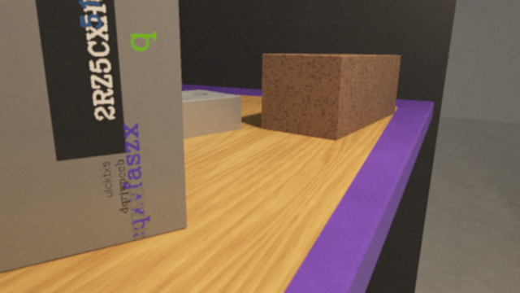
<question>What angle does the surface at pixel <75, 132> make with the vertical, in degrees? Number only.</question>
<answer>0</answer>
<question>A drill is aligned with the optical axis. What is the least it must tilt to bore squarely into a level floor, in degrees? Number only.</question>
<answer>75</answer>
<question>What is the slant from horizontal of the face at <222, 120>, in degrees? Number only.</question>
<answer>90</answer>
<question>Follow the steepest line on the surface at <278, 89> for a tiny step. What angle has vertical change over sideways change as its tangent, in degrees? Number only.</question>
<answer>90</answer>
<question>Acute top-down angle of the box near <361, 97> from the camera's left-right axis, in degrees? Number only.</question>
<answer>55</answer>
